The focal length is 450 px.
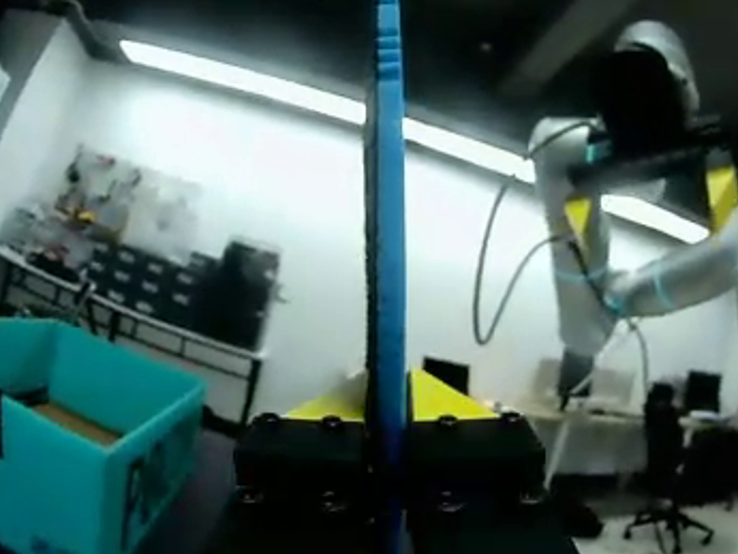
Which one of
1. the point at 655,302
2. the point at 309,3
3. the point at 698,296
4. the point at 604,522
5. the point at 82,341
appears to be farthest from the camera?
the point at 309,3

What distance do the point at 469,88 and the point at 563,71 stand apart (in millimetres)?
787

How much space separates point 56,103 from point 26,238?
44.94 inches

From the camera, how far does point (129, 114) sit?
313.6 centimetres

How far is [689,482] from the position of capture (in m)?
2.621

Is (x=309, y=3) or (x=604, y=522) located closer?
(x=604, y=522)

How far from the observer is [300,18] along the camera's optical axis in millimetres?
3008

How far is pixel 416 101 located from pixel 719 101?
8.317 ft

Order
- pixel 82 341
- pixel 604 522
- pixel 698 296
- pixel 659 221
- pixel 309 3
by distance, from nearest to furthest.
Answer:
pixel 698 296 → pixel 82 341 → pixel 604 522 → pixel 309 3 → pixel 659 221

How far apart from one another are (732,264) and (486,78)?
3189mm

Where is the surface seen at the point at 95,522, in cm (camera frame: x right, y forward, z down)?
(-21.4, 27.1, 20.4)

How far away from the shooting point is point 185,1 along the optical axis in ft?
9.409

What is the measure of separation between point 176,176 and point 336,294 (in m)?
1.483

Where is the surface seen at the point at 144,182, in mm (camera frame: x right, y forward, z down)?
(-1698, 3051, -646)

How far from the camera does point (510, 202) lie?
3500 millimetres

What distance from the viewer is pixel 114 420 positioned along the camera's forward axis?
25.24 inches

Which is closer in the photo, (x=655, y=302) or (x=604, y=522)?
(x=655, y=302)

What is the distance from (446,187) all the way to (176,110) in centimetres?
224.7

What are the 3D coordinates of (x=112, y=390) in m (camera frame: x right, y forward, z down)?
(-0.418, 0.643, 0.201)

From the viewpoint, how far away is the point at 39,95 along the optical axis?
2.626 m

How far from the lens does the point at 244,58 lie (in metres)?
2.775

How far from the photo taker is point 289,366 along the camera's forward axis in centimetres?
307.8

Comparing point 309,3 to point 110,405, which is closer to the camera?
point 110,405
